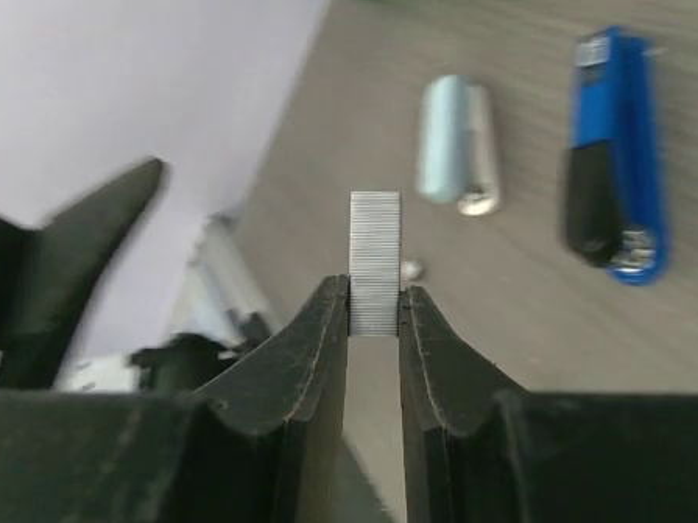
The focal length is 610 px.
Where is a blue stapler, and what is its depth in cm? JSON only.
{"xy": [616, 223], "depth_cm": 31.2}
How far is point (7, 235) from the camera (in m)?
0.231
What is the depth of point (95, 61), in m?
0.672
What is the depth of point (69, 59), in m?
0.659
